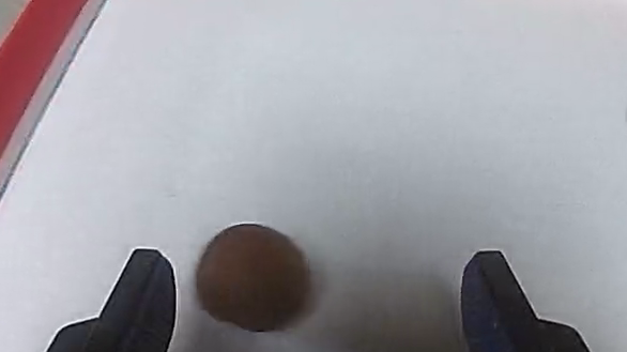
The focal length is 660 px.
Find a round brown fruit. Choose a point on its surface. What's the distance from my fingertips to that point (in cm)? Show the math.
Where the fingertips would meet: at (317, 265), depth ≈ 13.1 cm
Round brown fruit: at (250, 278), depth ≈ 13.1 cm
Ahead = object depth − fingertip depth = 13.1 − 13.1 = 0.0 cm
Right of the fingertips ≈ -1.4 cm
Down from the fingertips ≈ 0.3 cm
Straight-line distance = √(ahead² + right² + down²) = √(0.0² + (-1.4)² + 0.3²) = 1.4 cm
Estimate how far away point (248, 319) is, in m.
0.132
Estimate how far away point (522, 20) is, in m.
0.202
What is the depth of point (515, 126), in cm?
18.0
